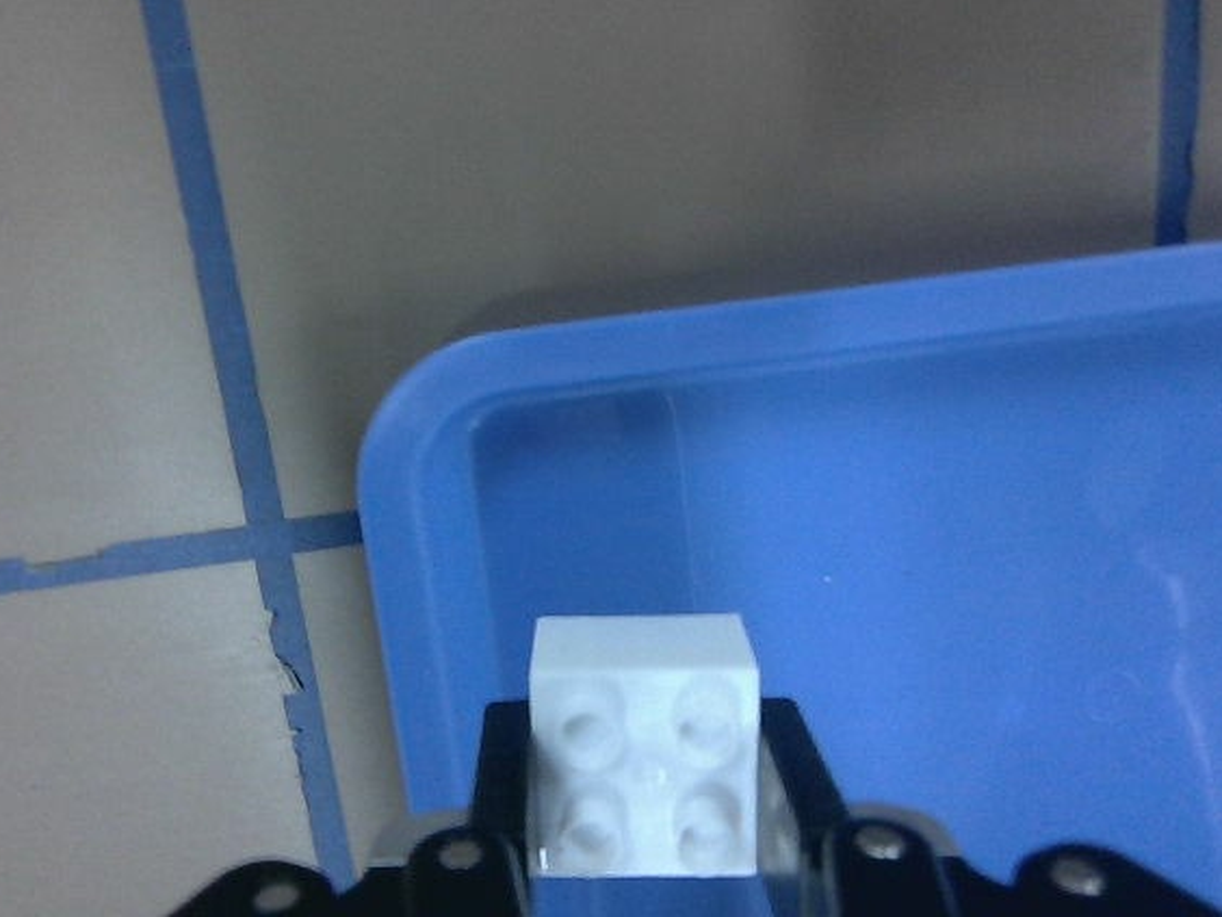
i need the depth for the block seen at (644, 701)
141 mm.
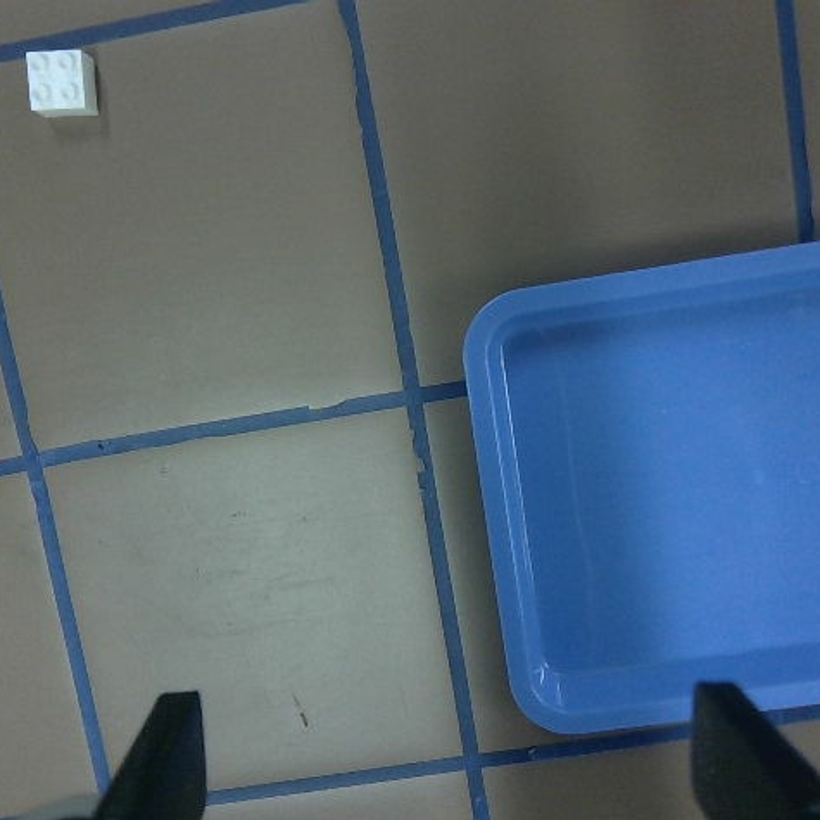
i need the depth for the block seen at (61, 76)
452 mm.
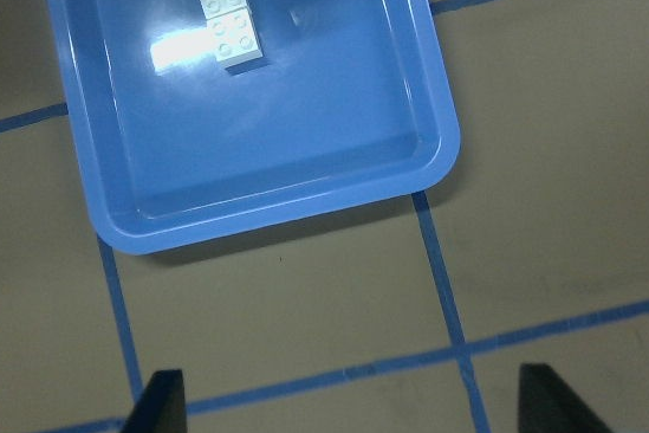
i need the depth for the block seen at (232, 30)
397 mm.
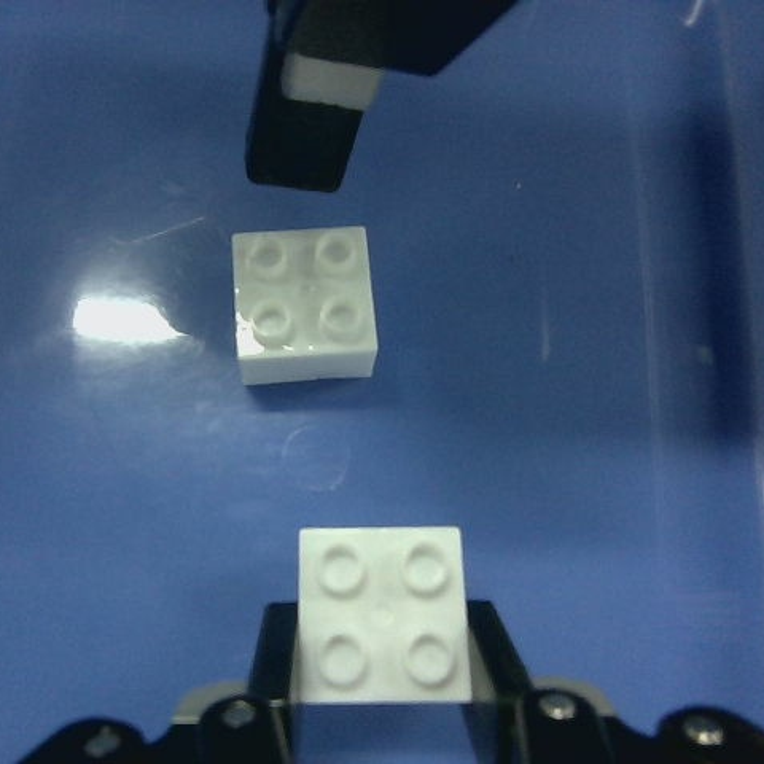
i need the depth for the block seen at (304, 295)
171 mm.
